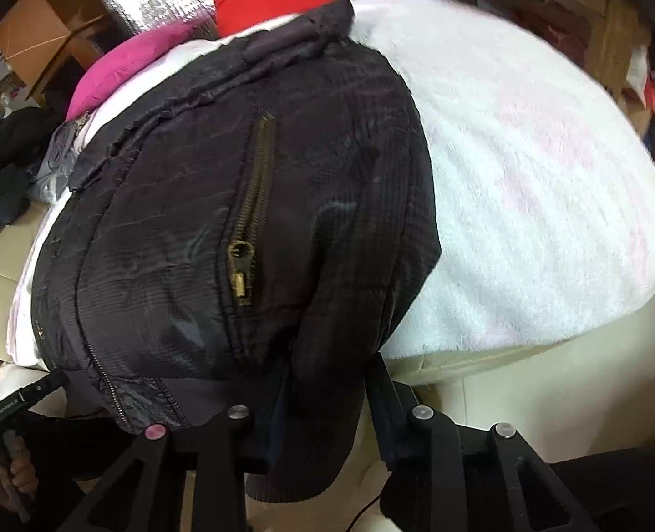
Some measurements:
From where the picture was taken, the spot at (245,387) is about 12.7 cm away.
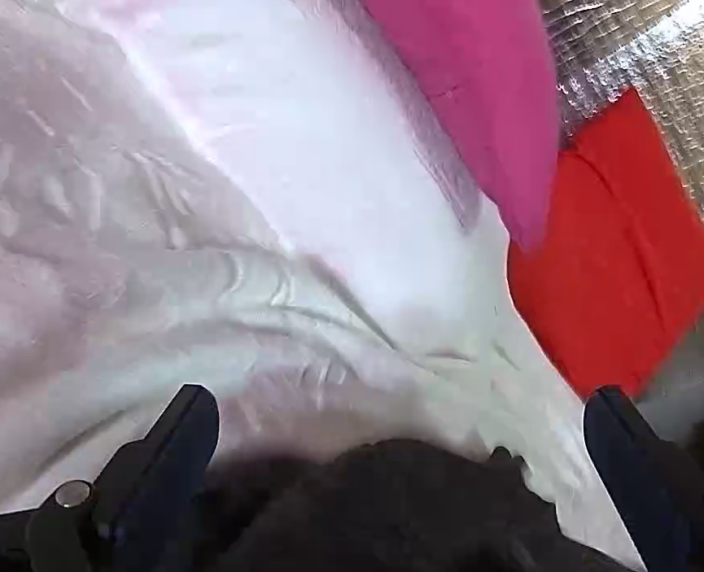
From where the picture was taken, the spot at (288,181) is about 33.2 cm away.
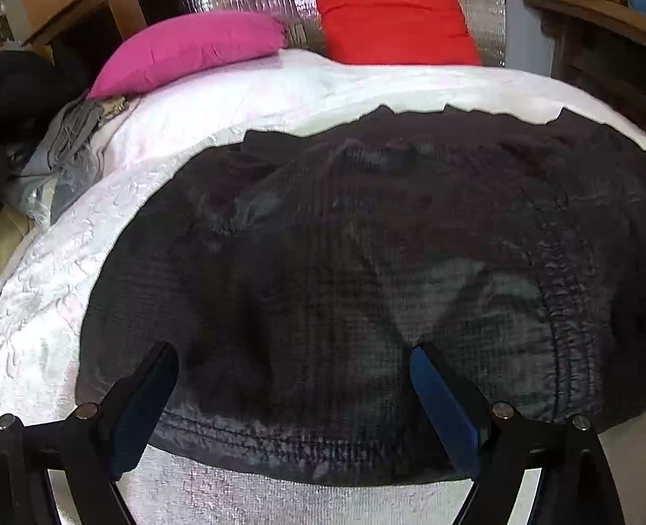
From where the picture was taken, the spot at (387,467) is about 9.3 cm away.
